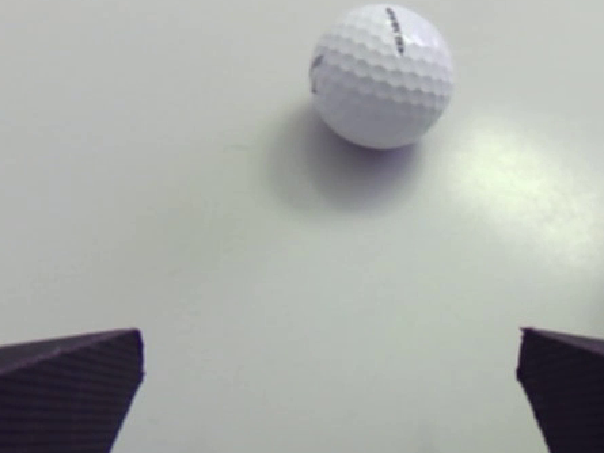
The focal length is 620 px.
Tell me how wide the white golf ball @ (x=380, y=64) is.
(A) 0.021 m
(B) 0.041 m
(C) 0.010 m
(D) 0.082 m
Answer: B
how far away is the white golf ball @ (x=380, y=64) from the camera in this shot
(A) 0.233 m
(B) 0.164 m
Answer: B
